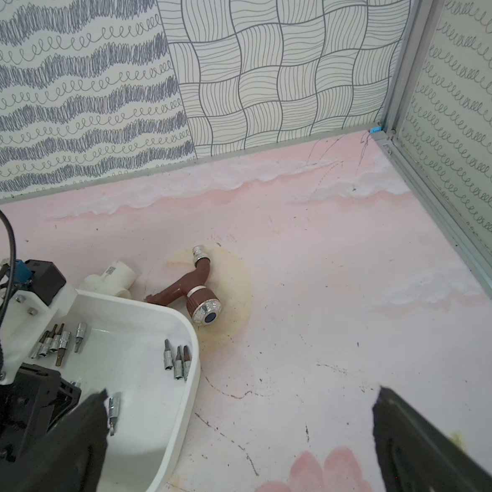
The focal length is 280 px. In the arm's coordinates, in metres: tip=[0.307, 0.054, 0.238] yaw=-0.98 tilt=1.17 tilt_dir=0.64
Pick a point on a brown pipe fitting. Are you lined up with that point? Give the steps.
Brown pipe fitting: pixel (203, 305)
Spot straight below the gripper: (266, 465)
Error right in the picture ≈ -0.063 m
Error up in the picture ≈ 0.137 m
Picture right, in the arm's axes = (cos(yaw), sin(yaw)) = (cos(-0.98), sin(-0.98)) = (0.557, -0.830)
Picture up, in the arm's axes = (-sin(yaw), cos(yaw)) = (0.830, 0.557)
Move = error right × picture right + error up × picture up = -0.063 × (0.557, -0.830) + 0.137 × (0.830, 0.557) = (0.079, 0.129) m
New position = tip + move = (0.307, 0.054) + (0.079, 0.129) = (0.386, 0.183) m
Distance to move = √(0.079² + 0.129²) = 0.151 m
Lined up (within 0.02 m)? 0.151 ≥ 0.02, so no
